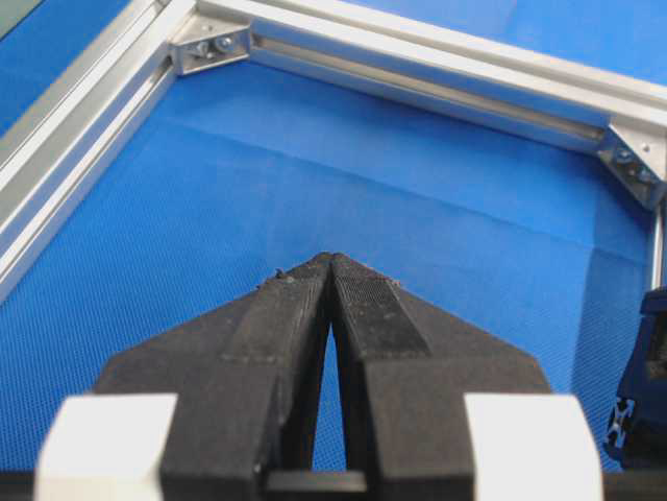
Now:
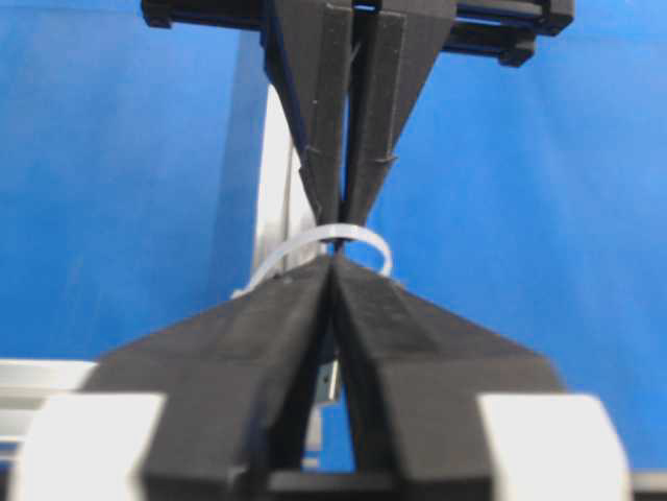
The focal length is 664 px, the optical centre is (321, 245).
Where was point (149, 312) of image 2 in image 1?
out of view
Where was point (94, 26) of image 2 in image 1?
[405, 209]
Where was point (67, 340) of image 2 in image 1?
out of view
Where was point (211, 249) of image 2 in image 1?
out of view
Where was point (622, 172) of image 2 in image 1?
out of view
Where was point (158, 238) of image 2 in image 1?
out of view
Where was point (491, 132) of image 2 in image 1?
out of view
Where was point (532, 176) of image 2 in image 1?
out of view
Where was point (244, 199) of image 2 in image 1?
out of view
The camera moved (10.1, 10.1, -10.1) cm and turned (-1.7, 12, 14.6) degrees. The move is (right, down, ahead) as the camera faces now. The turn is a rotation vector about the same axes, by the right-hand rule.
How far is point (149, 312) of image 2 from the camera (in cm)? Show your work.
Match in image 1: out of view, so can't triangulate
Estimated depth ~ 28.1 cm
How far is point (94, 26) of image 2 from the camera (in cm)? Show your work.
Match in image 1: (405, 209)
Lens distortion: small
Without the rotation = (405, 209) rotated by (1.7, -12, -14.6) degrees = (253, 187)
Parallax in y = 187 - 26 = 161 px
Pixels from centre = 187 - 245 = -58 px
Depth = (focal length * move down - pixels from centre * move ahead) / parallax = (664 * 10.1 - (-58) * (-10.1)) / 161 = (6706.4 - 585.8) / 161 = 6120.6 / 161 = 38.0 cm
